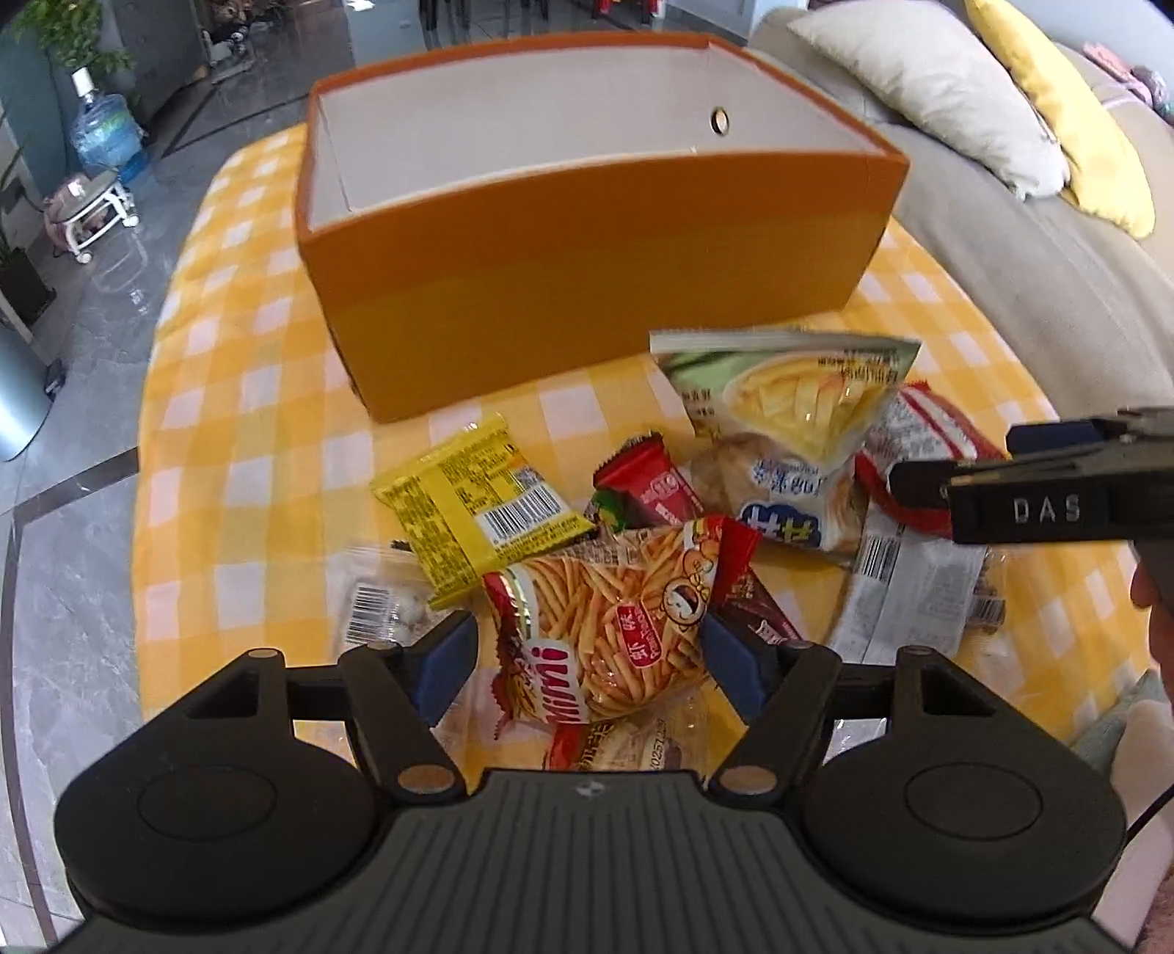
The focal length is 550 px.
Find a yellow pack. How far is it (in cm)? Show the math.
Position in the image: (478, 507)
Endpoints: (412, 544), (539, 475)
Size in pixels = √((539 − 412)² + (544 − 475)²) = 145 px
Actual size ≈ 5.8 cm
Depth = focal length × actual size / size in pixels = 550 × 5.8 / 145 = 22.0 cm
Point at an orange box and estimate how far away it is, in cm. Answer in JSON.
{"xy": [588, 243], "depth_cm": 20.7}
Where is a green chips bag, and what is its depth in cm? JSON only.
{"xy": [793, 382], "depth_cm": 18.5}
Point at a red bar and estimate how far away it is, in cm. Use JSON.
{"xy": [654, 485], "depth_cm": 20.4}
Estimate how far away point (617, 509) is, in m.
0.209
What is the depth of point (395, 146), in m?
0.309
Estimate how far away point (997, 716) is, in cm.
6.1
